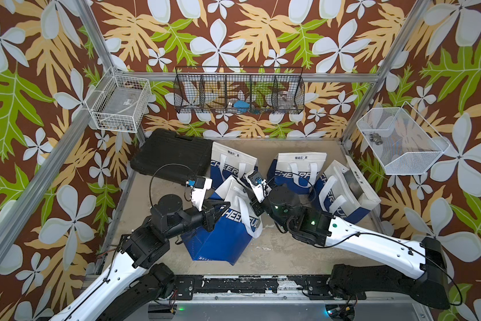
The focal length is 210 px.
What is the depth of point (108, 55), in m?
0.87
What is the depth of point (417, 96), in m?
0.77
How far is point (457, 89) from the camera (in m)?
0.62
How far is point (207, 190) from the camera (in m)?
0.58
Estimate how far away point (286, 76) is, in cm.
93.8
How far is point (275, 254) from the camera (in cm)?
83.9
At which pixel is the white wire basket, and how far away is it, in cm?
(116, 102), 87.1 cm
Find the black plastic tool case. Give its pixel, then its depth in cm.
(166, 155), 105.2 cm
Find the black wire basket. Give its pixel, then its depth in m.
(227, 90), 0.992 m
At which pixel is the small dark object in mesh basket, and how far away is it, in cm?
(376, 138), 86.5 cm
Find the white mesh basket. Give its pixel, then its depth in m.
(402, 143), 0.835 m
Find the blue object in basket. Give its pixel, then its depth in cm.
(241, 105), 96.4 cm
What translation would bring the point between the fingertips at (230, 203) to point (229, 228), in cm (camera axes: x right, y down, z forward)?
-0.4, 8.2, 1.8
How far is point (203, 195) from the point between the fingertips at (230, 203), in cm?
10.4
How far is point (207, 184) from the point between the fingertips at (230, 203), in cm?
10.8
